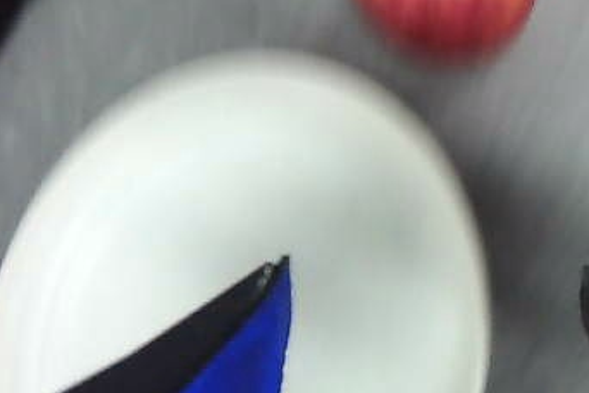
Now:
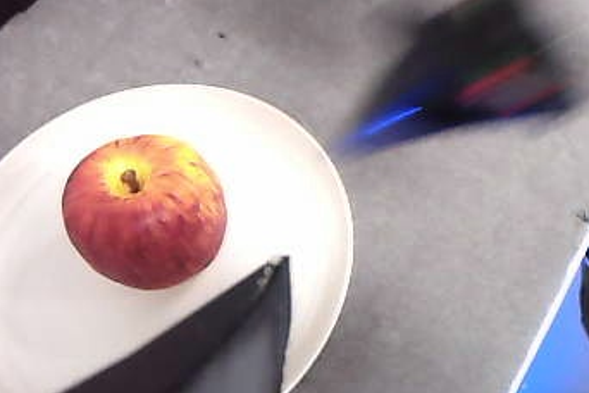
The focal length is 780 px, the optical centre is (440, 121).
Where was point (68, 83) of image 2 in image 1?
[107, 81]
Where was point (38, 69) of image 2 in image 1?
[72, 68]
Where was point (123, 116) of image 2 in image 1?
[162, 128]
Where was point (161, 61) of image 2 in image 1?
[208, 28]
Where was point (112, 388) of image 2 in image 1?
on the gripper
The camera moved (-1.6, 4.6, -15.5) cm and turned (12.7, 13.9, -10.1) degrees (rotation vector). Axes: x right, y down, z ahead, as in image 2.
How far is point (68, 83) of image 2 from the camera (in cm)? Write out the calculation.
Same point in image 1: (107, 81)
Lens distortion: small
Without the rotation = (107, 81) rotated by (-12.7, -13.9, 10.1) degrees = (-152, 176)
Shift in x = -152 - 68 = -220 px
Pixels from centre = -152 - 440 = -592 px
Depth = (focal length · move right - pixels from centre · move ahead) / shift = (780 · (-1.6) - (-592) · (-15.5)) / (-220) = (-1248 - 9176) / (-220) = -10424 / (-220) = 47.4 cm
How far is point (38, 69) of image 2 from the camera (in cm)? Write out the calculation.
Same point in image 1: (72, 68)
Lens distortion: small
Without the rotation = (72, 68) rotated by (-12.7, -13.9, 10.1) degrees = (-192, 154)
Shift in x = -192 - 38 = -230 px
Pixels from centre = -192 - 440 = -632 px
Depth = (focal length · move right - pixels from centre · move ahead) / shift = (780 · (-1.6) - (-632) · (-15.5)) / (-230) = (-1248 - 9796) / (-230) = -11044 / (-230) = 48.0 cm
